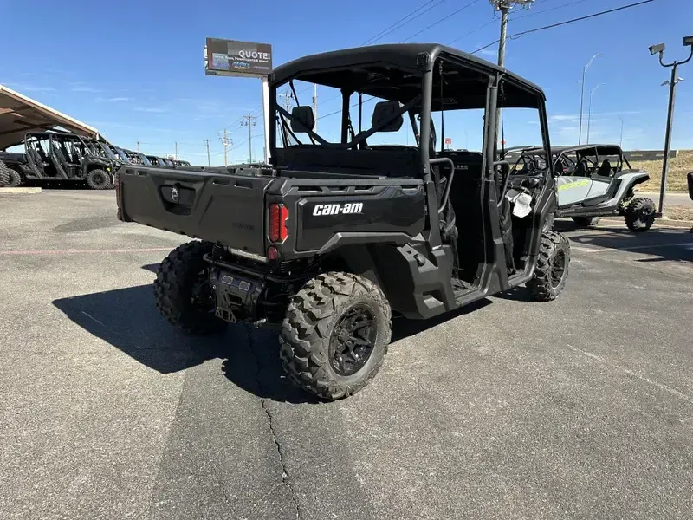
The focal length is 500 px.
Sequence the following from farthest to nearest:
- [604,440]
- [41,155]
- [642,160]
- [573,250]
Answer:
[642,160]
[41,155]
[573,250]
[604,440]

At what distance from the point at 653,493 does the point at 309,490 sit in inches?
67.7

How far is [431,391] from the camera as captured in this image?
3586mm

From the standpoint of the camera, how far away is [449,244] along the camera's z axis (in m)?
4.29

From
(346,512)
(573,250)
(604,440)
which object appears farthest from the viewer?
(573,250)

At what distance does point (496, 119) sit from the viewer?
457 centimetres

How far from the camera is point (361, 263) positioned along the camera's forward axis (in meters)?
3.66

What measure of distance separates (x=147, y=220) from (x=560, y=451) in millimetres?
3145

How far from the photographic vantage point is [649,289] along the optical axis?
6.79 meters

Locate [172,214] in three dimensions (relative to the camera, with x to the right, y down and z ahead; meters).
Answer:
(-1.18, -0.31, 3.44)

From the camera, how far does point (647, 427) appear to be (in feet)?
10.4

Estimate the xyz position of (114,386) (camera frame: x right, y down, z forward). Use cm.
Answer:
(-161, 88, 351)

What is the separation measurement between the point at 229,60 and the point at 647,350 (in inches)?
1615

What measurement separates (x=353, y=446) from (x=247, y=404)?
0.83 meters

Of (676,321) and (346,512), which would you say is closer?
(346,512)

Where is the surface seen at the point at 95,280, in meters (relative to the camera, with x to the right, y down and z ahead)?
(-3.10, 0.25, 6.23)

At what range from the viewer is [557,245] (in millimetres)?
5848

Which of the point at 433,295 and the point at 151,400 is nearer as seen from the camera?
the point at 151,400

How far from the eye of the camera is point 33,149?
1878 cm

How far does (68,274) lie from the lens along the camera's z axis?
645 centimetres

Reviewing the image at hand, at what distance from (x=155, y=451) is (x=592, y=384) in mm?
3066

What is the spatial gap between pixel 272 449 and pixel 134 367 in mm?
1600

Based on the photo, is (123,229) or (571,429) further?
(123,229)
